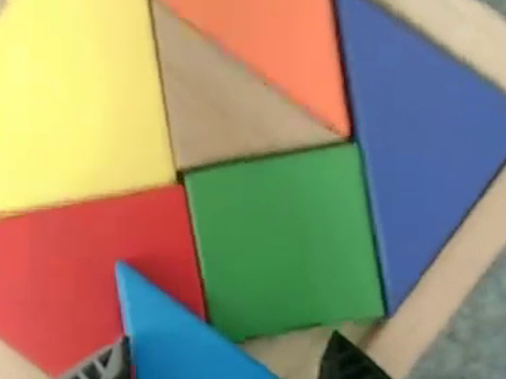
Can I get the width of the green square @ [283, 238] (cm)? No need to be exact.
3 centimetres
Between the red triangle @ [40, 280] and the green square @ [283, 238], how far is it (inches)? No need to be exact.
2 inches
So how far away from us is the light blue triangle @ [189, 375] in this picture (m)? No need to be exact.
0.12 metres
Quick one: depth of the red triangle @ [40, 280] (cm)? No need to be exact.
12 centimetres
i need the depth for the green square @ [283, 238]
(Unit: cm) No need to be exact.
12 centimetres
